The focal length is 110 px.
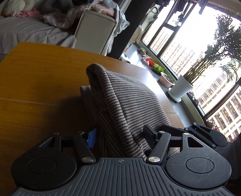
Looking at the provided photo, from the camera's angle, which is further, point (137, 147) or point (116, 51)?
point (116, 51)

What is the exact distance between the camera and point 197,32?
169.8 centimetres

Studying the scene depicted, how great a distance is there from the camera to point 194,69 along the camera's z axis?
4.946 ft

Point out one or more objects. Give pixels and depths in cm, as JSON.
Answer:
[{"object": "wooden table", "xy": [37, 84], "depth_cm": 19.1}, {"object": "striped garment", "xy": [120, 98], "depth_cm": 14.9}]

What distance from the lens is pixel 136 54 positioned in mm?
2733

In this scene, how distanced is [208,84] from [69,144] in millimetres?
2153

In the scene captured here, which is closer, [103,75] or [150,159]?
[150,159]

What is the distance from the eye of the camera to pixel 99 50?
0.75 metres

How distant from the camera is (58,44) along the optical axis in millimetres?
604

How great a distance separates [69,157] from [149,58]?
287.7 cm

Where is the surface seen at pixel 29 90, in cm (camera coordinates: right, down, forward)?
(-18.2, -1.8, 17.0)

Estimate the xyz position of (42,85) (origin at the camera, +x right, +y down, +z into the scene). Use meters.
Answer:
(-0.165, -0.031, 0.196)

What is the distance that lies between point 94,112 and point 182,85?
1799mm

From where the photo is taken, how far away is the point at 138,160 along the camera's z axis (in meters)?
0.06

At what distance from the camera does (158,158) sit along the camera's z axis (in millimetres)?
63

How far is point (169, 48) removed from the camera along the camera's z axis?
247.6 centimetres

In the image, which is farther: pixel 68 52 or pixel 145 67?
pixel 145 67

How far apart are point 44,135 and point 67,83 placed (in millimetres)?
133
